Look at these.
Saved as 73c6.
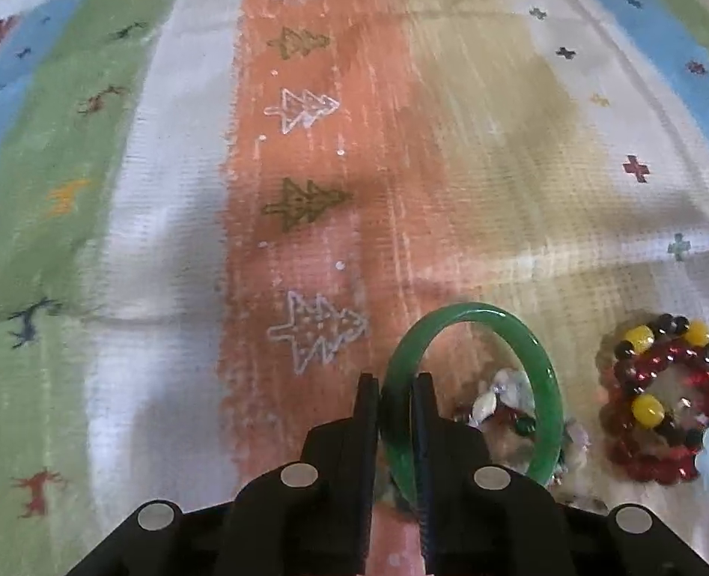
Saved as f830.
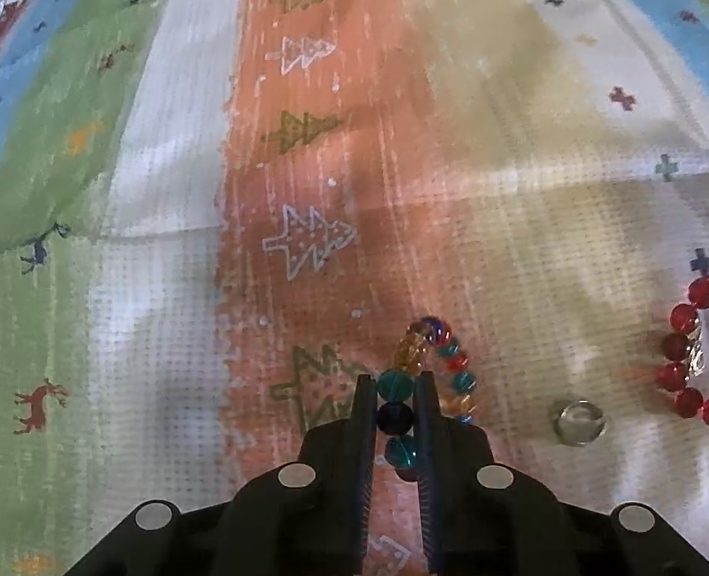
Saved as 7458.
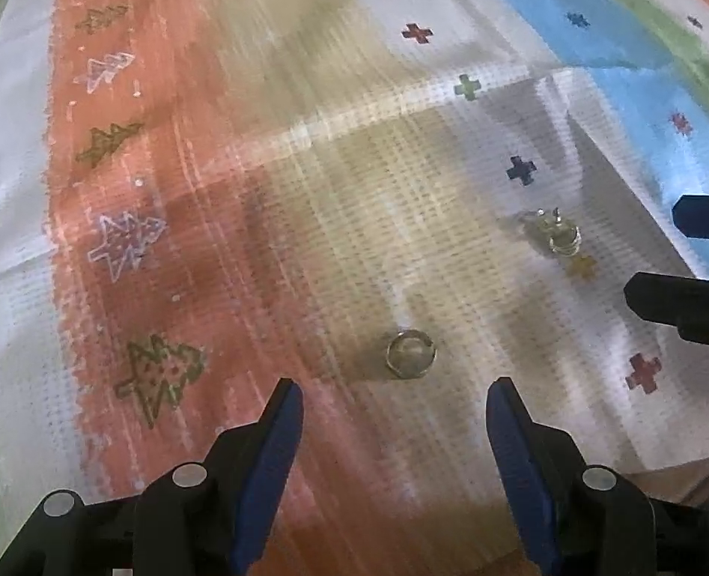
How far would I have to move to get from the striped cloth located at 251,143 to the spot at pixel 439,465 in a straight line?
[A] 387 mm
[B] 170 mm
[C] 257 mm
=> B
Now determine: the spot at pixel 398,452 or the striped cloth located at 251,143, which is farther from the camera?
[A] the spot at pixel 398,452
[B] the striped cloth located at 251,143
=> B
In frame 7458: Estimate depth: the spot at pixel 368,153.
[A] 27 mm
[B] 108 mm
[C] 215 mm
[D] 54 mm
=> C
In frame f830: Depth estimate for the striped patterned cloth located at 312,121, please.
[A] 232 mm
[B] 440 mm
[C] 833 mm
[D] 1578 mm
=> A
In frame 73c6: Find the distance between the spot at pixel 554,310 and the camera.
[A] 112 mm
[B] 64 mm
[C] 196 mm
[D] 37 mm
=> C
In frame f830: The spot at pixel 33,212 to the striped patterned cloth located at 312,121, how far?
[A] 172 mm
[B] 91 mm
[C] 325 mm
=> A
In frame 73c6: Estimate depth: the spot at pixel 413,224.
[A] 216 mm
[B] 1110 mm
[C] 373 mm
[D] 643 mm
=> A
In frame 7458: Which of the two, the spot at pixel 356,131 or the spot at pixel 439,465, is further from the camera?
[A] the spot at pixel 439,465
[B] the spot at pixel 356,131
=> B
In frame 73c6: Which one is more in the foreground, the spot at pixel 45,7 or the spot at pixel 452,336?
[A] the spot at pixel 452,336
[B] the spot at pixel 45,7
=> A
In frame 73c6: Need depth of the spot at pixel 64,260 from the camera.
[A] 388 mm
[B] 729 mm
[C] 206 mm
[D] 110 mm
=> C
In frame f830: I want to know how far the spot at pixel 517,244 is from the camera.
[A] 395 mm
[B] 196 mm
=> B
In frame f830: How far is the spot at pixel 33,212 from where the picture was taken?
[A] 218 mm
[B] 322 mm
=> A
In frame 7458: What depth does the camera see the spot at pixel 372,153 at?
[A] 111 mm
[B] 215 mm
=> B
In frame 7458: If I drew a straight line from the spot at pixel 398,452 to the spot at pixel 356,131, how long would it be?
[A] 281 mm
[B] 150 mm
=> B
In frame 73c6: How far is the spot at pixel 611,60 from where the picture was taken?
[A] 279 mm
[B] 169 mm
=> A
